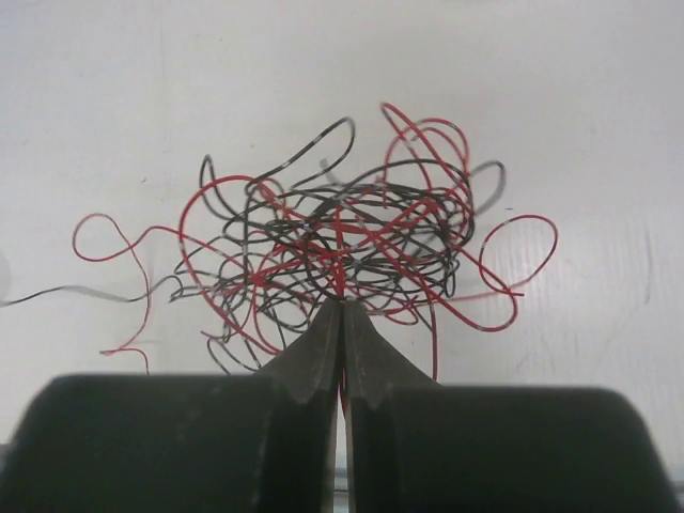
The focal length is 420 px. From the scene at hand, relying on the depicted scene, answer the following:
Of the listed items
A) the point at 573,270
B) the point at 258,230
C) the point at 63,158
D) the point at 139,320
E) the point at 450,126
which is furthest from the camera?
the point at 63,158

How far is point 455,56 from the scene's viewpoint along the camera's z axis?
331mm

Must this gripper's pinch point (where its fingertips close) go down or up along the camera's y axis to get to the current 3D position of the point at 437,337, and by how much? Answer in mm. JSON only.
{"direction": "down", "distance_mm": 43}

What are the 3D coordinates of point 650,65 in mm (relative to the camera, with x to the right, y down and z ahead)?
(222, -140, 303)

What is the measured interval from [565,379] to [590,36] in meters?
0.26

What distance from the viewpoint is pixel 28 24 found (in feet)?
1.44

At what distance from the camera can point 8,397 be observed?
421mm

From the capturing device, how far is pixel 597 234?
0.981 feet

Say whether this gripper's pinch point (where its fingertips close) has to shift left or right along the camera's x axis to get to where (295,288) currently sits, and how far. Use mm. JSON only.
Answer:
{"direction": "left", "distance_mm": 40}

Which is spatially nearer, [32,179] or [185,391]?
[185,391]

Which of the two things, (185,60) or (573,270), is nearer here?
(573,270)

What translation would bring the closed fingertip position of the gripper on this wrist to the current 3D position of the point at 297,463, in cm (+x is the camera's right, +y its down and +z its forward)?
(-0.5, 0.8, -9.8)

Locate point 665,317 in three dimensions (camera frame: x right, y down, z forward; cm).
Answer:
(22.1, 4.2, 28.5)

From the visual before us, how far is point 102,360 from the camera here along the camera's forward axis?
39.5cm

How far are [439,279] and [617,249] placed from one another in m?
0.13

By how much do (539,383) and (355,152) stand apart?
22.5cm

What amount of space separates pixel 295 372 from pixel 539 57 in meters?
0.34

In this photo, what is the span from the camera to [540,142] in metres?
0.31

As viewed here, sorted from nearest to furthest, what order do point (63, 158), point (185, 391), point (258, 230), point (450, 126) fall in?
point (185, 391) → point (450, 126) → point (258, 230) → point (63, 158)

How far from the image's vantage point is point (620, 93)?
1.002 ft

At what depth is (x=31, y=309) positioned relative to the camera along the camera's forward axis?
41.8cm

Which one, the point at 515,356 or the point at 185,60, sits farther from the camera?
the point at 185,60

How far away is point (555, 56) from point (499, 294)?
0.613ft

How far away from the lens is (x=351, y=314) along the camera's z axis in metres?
0.12

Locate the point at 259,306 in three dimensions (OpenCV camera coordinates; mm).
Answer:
(-74, 42, 356)

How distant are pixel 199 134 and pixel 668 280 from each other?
0.39 meters

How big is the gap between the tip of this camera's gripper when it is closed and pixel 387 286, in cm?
18.1
